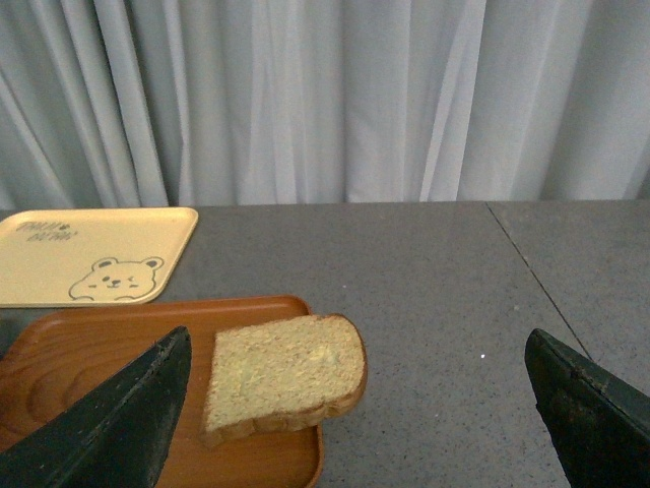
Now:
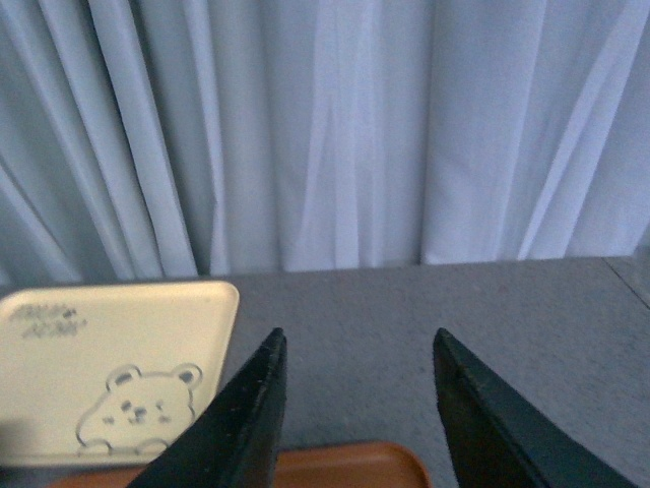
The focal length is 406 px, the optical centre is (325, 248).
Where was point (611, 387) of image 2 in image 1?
[457, 275]
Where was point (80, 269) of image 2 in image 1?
[73, 199]
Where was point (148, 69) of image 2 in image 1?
[132, 35]
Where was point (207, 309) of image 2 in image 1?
[173, 226]
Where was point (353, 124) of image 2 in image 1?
[286, 84]
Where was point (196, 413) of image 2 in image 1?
[157, 283]
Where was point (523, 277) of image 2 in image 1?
[420, 212]
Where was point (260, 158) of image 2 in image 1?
[217, 109]
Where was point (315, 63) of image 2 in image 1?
[253, 35]
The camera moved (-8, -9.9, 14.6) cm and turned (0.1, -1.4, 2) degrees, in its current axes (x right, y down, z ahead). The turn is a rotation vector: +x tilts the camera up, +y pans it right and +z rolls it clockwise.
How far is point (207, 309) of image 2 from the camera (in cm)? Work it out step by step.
Same point in image 1: (173, 226)
Lens distortion: small
Without the rotation = (173, 226) rotated by (-0.1, 1.4, -2) degrees = (184, 232)
Shift in y = 232 − 309 = -77 px
Pixels from centre = 232 − 248 = -16 px
Depth = (focal length × move down − pixels from centre × move ahead) / shift = (406 × (-9.9) − (-16) × 14.6) / (-77) = (-4019.4 − (-233.6)) / (-77) = -3785.8 / (-77) = 49.2 cm
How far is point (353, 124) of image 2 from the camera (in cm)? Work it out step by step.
Same point in image 1: (286, 84)
Lens distortion: small
Without the rotation = (286, 84) rotated by (-0.1, 1.4, -2) degrees = (290, 86)
Shift in x = 290 − 353 = -63 px
Pixels from centre = 290 − 325 = -35 px
Depth = (focal length × move right − pixels from centre × move ahead) / shift = (406 × (-8) − (-35) × 14.6) / (-63) = (-3248 − (-511)) / (-63) = -2737 / (-63) = 43.4 cm
